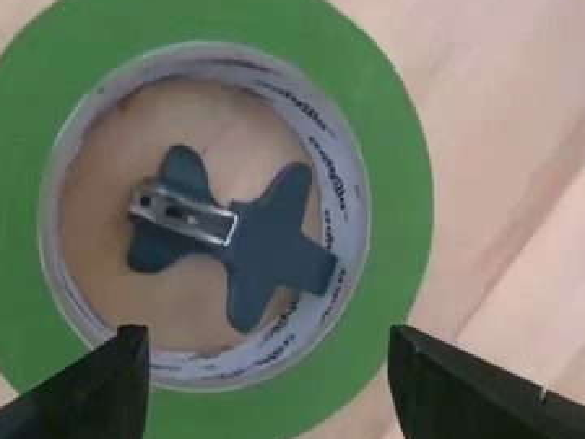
Relative to the claw's center line in the wrist camera, how far up or down is the green tape roll seen at (10,176)? No need to be exact. Spell it out.
up: three centimetres
Looking at the image, is the green tape roll seen at (10,176) situated on the gripper's left or right?
left
